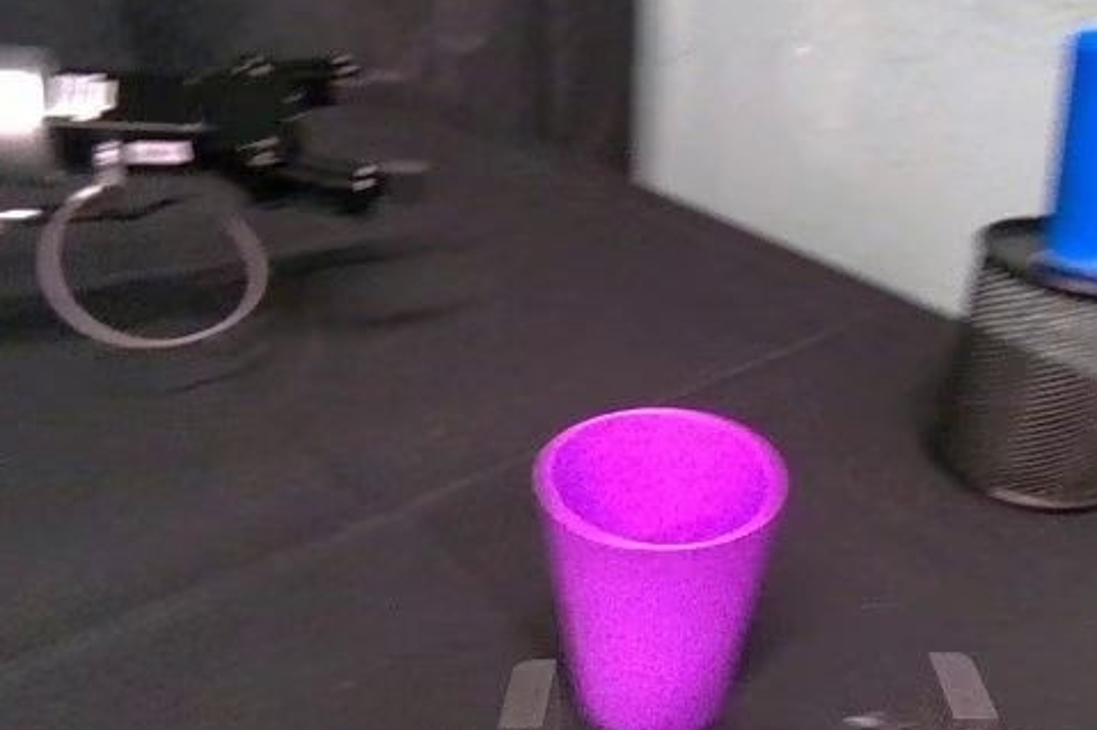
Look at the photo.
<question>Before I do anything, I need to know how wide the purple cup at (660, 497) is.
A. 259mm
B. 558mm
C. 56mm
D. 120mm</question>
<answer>C. 56mm</answer>
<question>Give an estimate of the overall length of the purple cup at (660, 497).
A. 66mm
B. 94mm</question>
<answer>B. 94mm</answer>
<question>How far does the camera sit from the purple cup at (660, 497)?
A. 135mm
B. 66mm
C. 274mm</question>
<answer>C. 274mm</answer>
